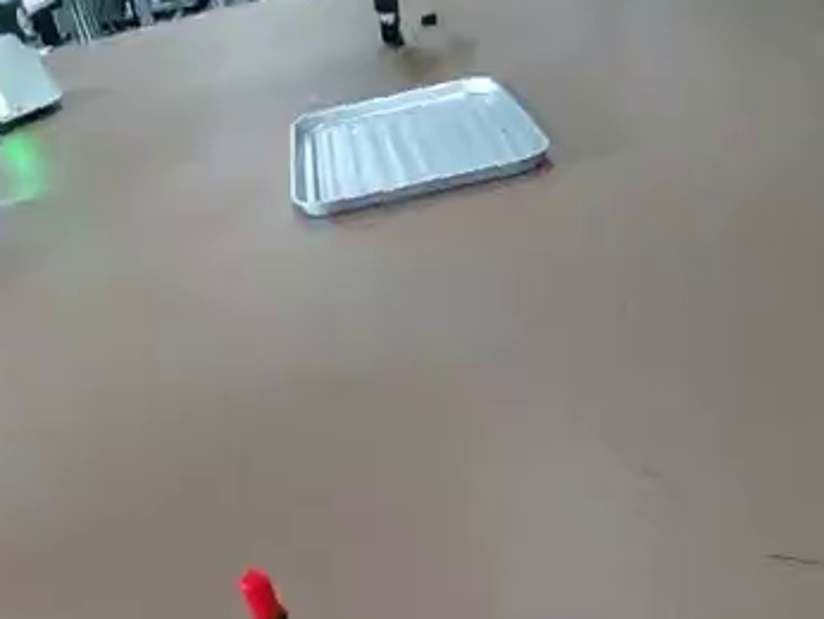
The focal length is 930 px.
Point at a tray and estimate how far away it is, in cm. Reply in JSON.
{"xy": [432, 139], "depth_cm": 78.4}
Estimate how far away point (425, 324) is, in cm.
51.0
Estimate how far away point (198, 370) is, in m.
0.521
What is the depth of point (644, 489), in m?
0.358
